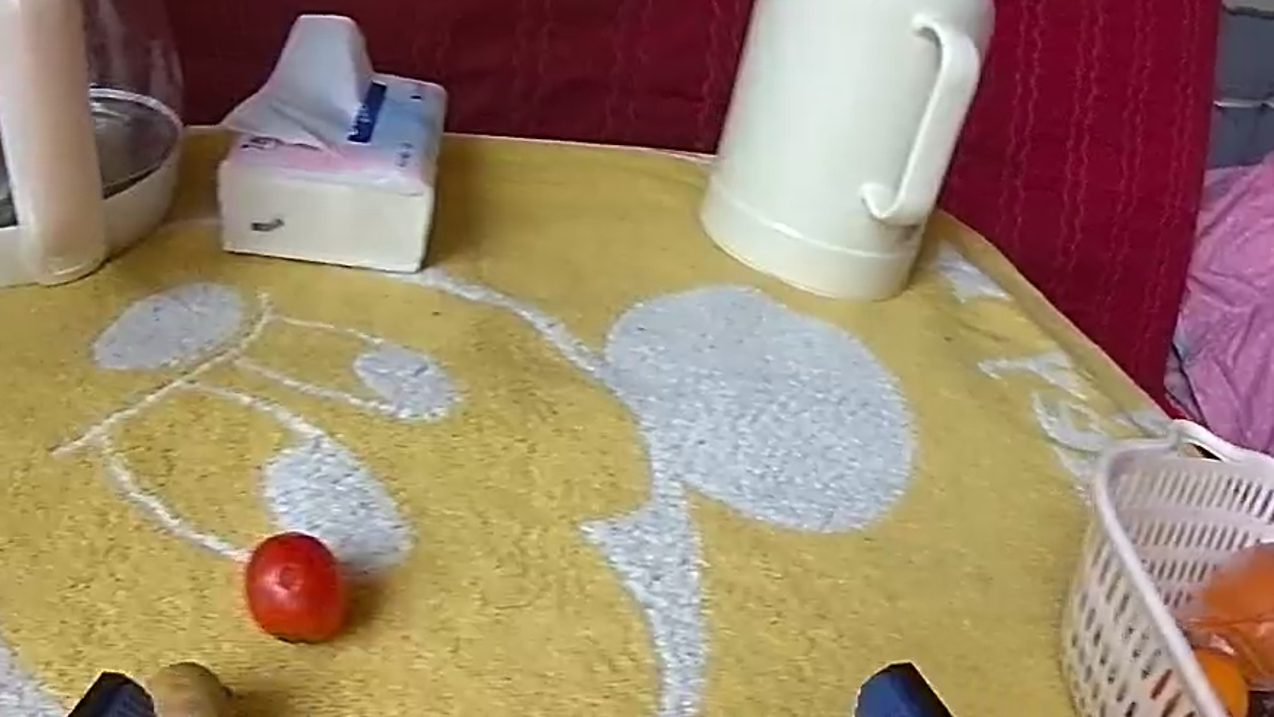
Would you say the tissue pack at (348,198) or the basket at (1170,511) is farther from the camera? The tissue pack lies farther out.
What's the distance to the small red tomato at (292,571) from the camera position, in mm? 225 millimeters from the camera.
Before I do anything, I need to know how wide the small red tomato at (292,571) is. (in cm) Best guess: 2.7 centimeters.
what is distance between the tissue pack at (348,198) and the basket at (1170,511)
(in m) Straight line: 0.351 meters.
